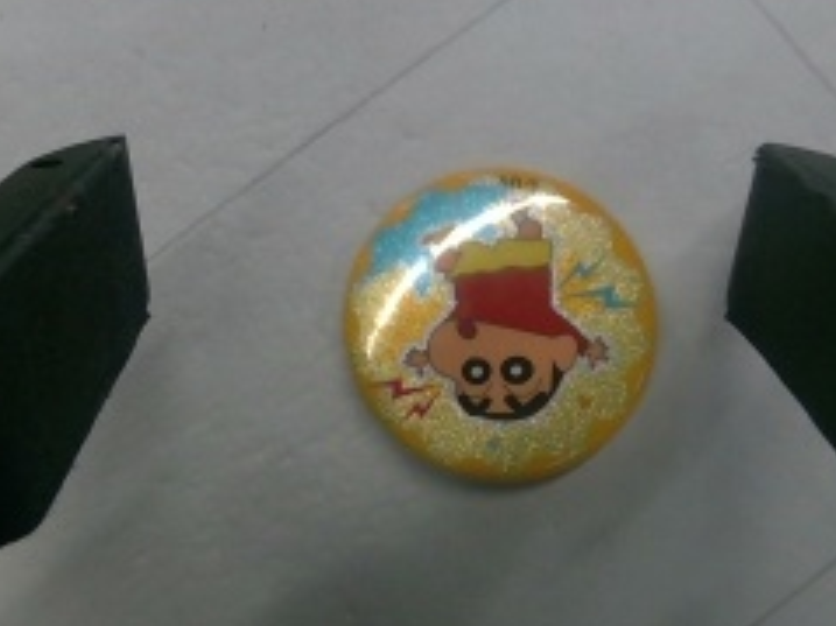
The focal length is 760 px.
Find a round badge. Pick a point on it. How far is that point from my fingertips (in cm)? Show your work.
Where the fingertips would meet: pixel (422, 222), depth ≈ 10.8 cm
Round badge: pixel (498, 292), depth ≈ 10.5 cm
Ahead = object depth − fingertip depth = 10.5 − 10.8 = -0.3 cm
Right of the fingertips ≈ 1.0 cm
Down from the fingertips ≈ 1.0 cm
Straight-line distance = √(ahead² + right² + down²) = √((-0.3)² + 1.0² + 1.0²) = 1.4 cm
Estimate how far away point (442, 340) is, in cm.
10.4
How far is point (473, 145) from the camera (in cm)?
11.4
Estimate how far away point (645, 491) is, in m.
0.106
